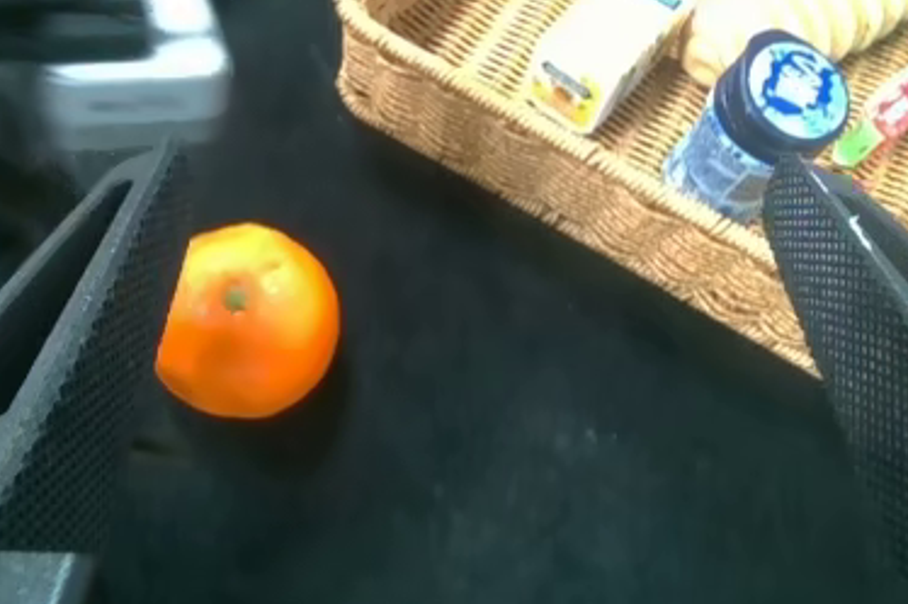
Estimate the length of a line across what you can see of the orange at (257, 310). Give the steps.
Real span ≈ 7.0 cm
Endpoints: (227, 416), (280, 234)
Span in pixels = √((280 - 227)² + (416 - 234)²) = 190 px
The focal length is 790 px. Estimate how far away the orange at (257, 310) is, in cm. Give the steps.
Distance from the camera = focal length · real span / span in pixels = 790 · 7.0 / 190 = 29.1 cm
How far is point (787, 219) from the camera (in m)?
0.123
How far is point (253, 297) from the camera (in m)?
0.290
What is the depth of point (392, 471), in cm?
31.5
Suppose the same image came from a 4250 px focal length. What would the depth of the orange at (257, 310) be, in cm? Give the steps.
Distance from the camera = focal length · real span / span in pixels = 4250 · 7.0 / 190 = 156.6 cm
